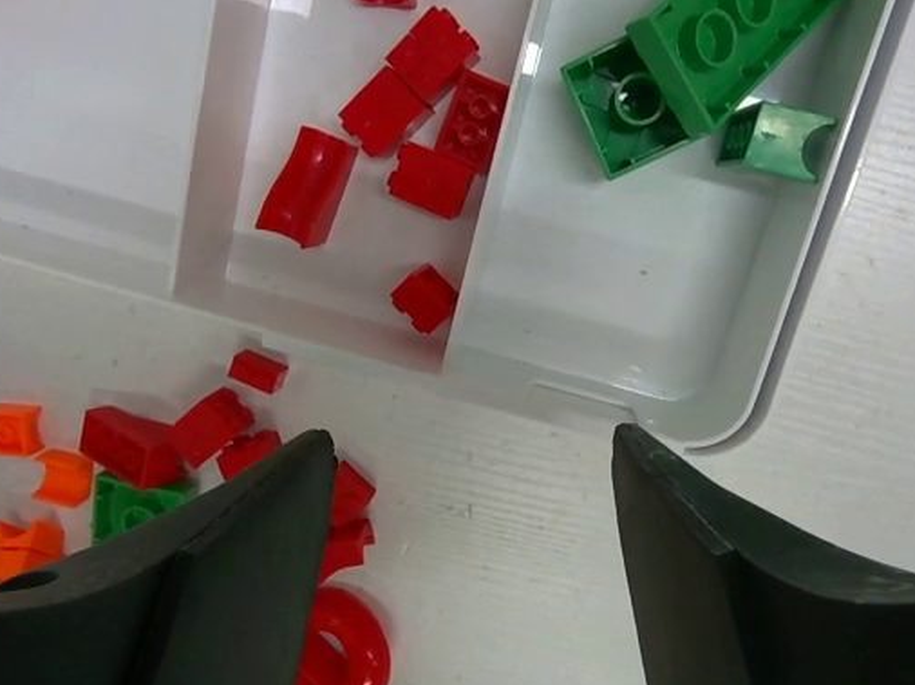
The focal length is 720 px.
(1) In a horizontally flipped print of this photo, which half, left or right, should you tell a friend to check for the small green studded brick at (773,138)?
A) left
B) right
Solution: A)
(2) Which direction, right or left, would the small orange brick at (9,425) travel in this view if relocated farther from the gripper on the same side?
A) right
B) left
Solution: B)
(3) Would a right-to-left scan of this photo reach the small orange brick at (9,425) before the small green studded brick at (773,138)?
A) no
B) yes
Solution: A)
